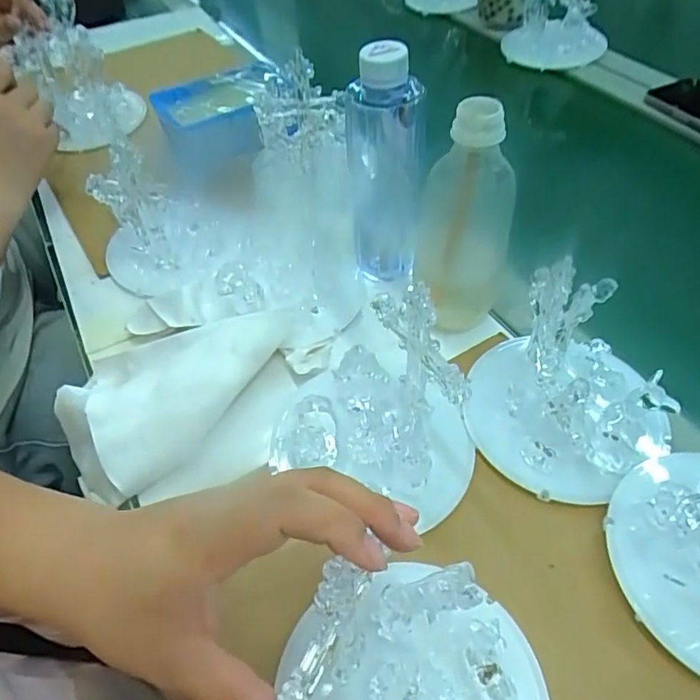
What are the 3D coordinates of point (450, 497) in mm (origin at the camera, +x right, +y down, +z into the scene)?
(61, 89, 341)

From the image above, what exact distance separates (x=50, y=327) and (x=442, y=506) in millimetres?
493

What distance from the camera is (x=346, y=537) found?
7.77 inches

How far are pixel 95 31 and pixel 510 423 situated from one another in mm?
974

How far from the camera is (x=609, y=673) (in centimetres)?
28.5

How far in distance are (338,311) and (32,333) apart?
0.374 meters

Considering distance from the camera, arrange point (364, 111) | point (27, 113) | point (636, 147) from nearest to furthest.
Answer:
point (364, 111) → point (27, 113) → point (636, 147)

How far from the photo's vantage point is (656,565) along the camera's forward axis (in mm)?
298

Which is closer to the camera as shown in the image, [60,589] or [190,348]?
[60,589]

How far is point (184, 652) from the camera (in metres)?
0.208

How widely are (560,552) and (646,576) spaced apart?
1.72 inches

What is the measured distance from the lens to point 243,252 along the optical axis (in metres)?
0.469

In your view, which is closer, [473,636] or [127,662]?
[127,662]

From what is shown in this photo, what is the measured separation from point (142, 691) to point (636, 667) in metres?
0.306

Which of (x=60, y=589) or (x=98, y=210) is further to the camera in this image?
(x=98, y=210)

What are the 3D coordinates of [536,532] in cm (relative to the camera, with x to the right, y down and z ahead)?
(10.9, 10.7, 33.0)

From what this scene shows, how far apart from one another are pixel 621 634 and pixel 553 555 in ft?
0.159

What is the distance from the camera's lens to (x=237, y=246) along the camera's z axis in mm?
465

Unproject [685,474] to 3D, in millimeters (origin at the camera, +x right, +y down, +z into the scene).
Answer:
(195, 72, 327)

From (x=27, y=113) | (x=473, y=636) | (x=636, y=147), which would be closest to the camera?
(x=473, y=636)

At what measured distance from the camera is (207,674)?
0.207 metres

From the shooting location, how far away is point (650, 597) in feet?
0.959

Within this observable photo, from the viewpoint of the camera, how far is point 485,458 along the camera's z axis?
35.6 cm
